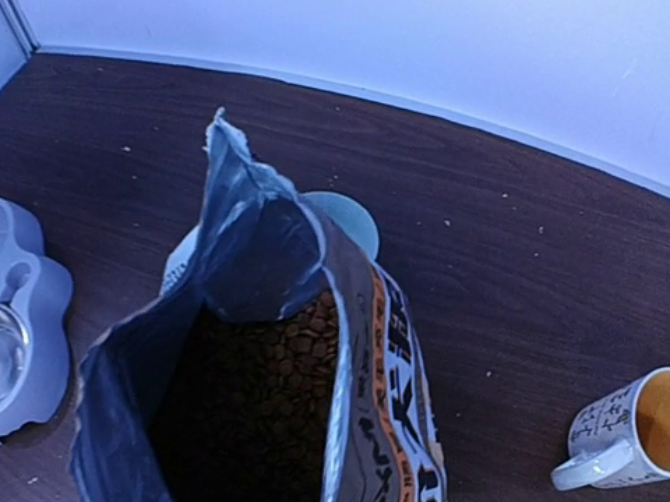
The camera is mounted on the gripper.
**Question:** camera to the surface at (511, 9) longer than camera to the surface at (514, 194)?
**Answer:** No

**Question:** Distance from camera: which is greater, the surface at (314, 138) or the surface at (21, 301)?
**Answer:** The surface at (314, 138)

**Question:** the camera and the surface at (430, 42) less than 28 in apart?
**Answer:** Yes

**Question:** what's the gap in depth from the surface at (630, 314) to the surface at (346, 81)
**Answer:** 6.9 in

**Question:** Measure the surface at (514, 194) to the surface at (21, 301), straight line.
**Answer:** 22.0 in

